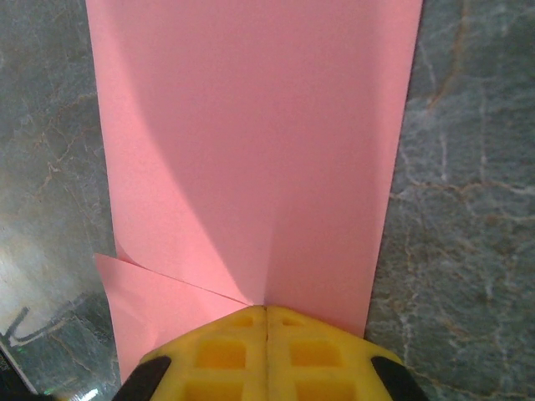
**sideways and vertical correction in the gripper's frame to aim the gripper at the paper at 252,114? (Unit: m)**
0.005 meters to the left, 0.055 meters up.

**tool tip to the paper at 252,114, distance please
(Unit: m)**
0.057 meters.

